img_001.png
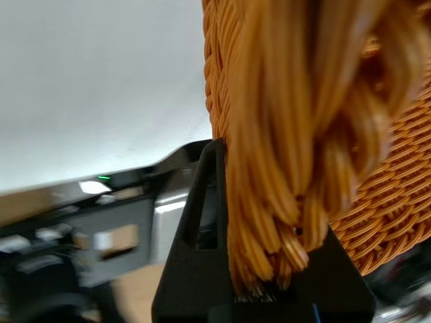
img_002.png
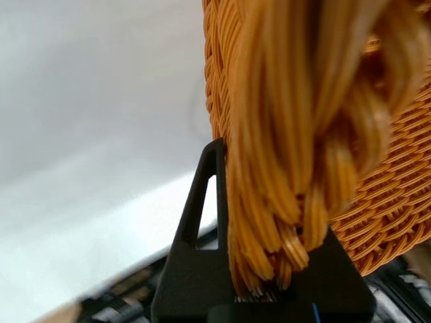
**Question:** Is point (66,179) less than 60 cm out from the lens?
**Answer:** Yes.

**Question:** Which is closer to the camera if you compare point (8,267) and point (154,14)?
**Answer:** Point (154,14), by the look of it.

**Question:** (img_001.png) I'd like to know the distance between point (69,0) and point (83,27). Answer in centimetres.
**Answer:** Looks like 2.2 cm.

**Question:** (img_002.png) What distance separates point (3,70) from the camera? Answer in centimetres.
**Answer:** The depth is 17.4 cm.

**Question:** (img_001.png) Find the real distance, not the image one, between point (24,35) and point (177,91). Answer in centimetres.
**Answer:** I'd say 15.5 cm.

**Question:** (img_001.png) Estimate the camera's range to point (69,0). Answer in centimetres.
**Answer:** It's roughly 26.5 cm from the lens.

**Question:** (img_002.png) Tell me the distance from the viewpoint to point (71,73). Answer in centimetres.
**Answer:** Looks like 19.1 cm.

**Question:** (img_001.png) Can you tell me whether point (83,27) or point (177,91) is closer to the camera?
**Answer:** That would be point (83,27).

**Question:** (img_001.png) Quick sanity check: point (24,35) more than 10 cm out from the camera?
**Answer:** Yes.

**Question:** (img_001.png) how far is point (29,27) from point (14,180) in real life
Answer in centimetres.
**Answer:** Approximately 15.0 cm.

